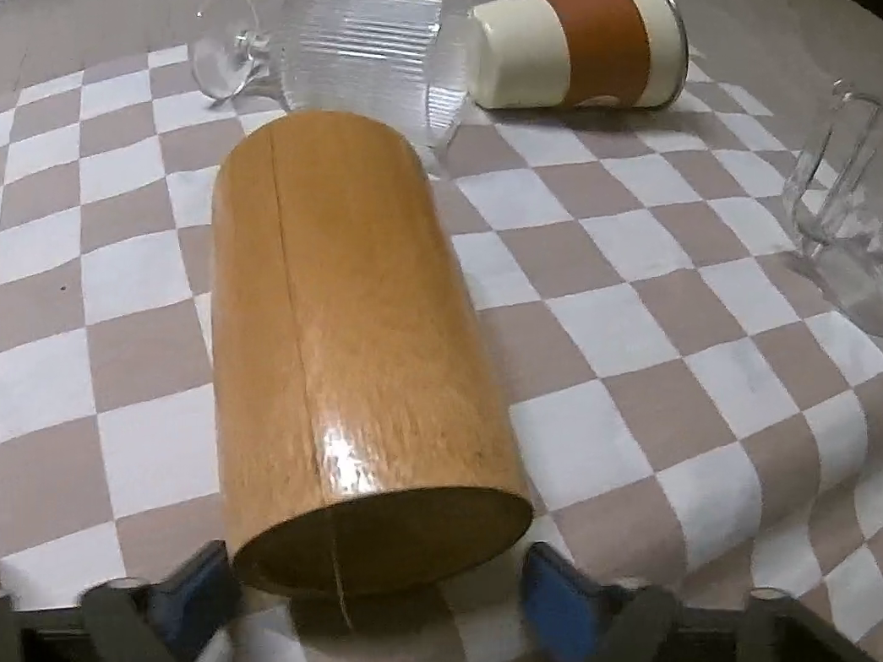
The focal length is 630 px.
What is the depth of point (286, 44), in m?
0.228
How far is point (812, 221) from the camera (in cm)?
24.4
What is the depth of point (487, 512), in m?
0.123
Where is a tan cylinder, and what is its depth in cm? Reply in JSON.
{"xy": [364, 436], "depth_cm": 11.4}
